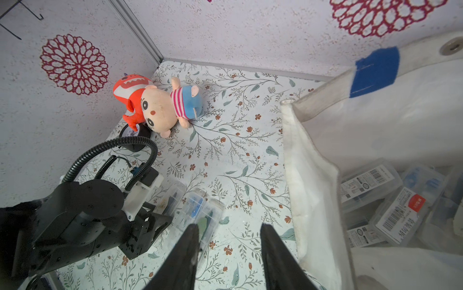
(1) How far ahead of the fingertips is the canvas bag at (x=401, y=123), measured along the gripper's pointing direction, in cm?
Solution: 14.7 cm in the pointing direction.
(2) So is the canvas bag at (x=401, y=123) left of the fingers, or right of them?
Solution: It's right for the canvas bag at (x=401, y=123).
